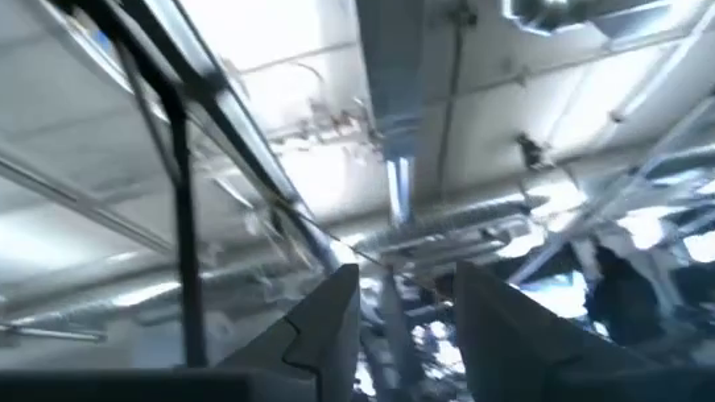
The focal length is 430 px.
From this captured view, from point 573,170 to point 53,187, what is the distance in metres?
4.287

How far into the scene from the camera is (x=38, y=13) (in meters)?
1.877

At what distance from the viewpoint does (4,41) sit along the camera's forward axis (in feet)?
6.382

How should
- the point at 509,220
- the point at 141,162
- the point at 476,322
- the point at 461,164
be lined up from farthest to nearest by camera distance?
1. the point at 509,220
2. the point at 461,164
3. the point at 141,162
4. the point at 476,322

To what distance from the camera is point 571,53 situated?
281.9 cm

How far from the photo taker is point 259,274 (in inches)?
172.41

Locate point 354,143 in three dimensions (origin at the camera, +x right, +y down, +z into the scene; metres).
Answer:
(-0.022, -0.415, 3.088)

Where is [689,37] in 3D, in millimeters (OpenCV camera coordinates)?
(2239, -1105, 2826)

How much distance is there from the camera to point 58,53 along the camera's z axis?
81.35 inches

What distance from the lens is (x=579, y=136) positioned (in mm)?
3702

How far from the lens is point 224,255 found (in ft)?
13.194

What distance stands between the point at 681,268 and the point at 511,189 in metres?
2.039

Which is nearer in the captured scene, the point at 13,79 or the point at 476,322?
the point at 476,322

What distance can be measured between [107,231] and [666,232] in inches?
217.09

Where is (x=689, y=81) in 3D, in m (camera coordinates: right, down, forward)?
(2.543, -0.921, 3.204)

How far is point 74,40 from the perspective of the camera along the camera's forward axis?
6.616ft

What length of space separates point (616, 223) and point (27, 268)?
5.897 m

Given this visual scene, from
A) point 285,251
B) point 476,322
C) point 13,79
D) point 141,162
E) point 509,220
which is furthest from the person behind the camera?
point 509,220

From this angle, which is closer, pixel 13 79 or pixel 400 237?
pixel 13 79

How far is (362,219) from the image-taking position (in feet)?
13.420

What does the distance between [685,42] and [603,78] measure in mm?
528

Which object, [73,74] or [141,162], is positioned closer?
[73,74]

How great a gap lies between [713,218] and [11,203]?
631.5 centimetres
